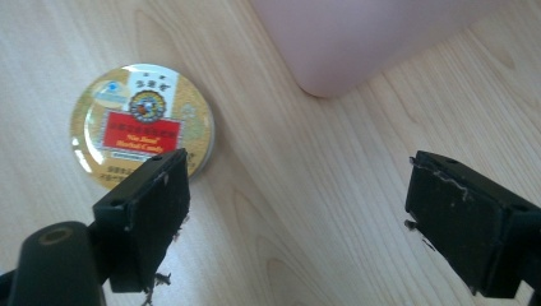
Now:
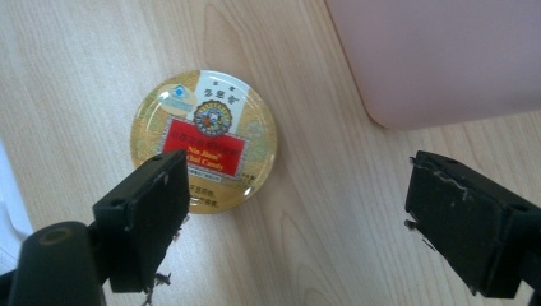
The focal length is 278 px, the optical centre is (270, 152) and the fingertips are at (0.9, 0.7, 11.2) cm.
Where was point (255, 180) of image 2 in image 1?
[195, 157]
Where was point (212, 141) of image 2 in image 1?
[149, 127]
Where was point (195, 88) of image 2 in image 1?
[127, 81]
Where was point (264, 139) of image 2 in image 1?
[198, 118]
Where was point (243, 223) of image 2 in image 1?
[195, 204]
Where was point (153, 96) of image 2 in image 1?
[88, 93]
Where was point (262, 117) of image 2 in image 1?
[193, 99]
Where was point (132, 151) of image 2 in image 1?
[73, 146]
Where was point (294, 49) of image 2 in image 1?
[222, 39]
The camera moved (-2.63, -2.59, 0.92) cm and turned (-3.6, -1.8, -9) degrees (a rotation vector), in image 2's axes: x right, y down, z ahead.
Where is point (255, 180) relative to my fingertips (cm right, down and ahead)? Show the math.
Same point in image 1: (195, 157)
Lens distortion: small
With the camera's turn undone = (195, 157) rotated by (3.6, 1.8, 9) degrees = (206, 129)
Disparity in y = 129 - 180 = -51 px
Pixels from centre = 129 - 152 = -23 px
Depth = (focal length × move down - pixels from centre × move ahead) / disparity = (278 × (-2.59) - (-23) × 0.92) / (-51) = (-720.02 - (-21.16)) / (-51) = -698.86 / (-51) = 13.7 cm
Right of the camera = (x - centre x) × depth / focal length = (255 - 270) × 13.7 / 278 = -0.7 cm
Down from the camera = (y - centre y) × depth / focal length = (180 - 152) × 13.7 / 278 = 1.4 cm
From the fingertips = (right, down, depth) - fingertips = (-0.7, 1.4, 13.7) - (0.9, 0.7, 11.2) = (-1.6, 0.7, 2.5) cm
Would closing now pinch that exact spot? no
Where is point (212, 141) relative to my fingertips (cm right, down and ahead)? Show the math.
Same point in image 1: (149, 127)
Lens distortion: small
With the camera's turn undone = (149, 127) rotated by (3.6, 1.8, 9) degrees = (165, 92)
Disparity in y = 92 - 141 = -49 px
Pixels from centre = 92 - 152 = -60 px
Depth = (focal length × move down - pixels from centre × move ahead) / disparity = (278 × (-2.59) - (-60) × 0.92) / (-49) = (-720.02 - (-55.2)) / (-49) = -664.82 / (-49) = 13.6 cm
Right of the camera = (x - centre x) × depth / focal length = (212 - 270) × 13.6 / 278 = -2.8 cm
Down from the camera = (y - centre y) × depth / focal length = (141 - 152) × 13.6 / 278 = -0.5 cm
From the fingertips = (right, down, depth) - fingertips = (-2.8, -0.5, 13.6) - (0.9, 0.7, 11.2) = (-3.7, -1.2, 2.4) cm
Would closing now pinch that exact spot? no
